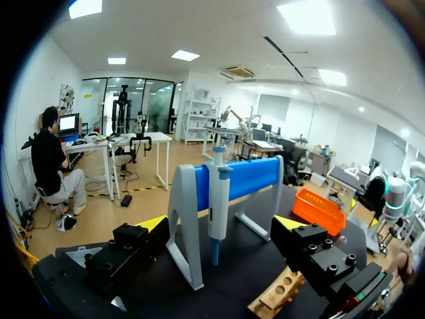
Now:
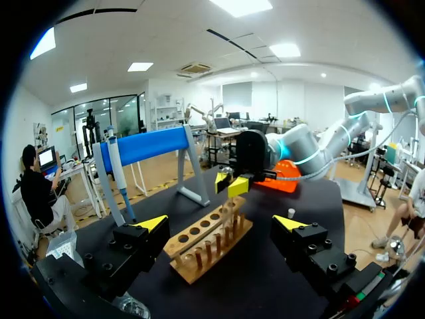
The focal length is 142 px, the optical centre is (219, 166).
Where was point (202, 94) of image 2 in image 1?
[240, 98]
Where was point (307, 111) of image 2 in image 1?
[337, 141]
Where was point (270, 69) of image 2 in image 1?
[312, 91]
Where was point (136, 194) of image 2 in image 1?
[155, 184]
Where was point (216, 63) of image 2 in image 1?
[261, 71]
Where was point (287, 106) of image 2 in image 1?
[319, 131]
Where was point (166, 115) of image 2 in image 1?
[200, 111]
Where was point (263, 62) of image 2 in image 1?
[307, 82]
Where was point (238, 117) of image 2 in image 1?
[269, 129]
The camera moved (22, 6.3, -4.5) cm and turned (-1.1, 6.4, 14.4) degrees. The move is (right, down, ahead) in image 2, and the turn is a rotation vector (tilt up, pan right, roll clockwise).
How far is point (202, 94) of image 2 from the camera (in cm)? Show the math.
In image 1: (240, 98)
Lens distortion: too large to triangulate
Estimated depth: about 540.9 cm
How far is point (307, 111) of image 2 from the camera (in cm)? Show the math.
In image 1: (337, 141)
Lens distortion: too large to triangulate
Estimated depth: about 396.9 cm
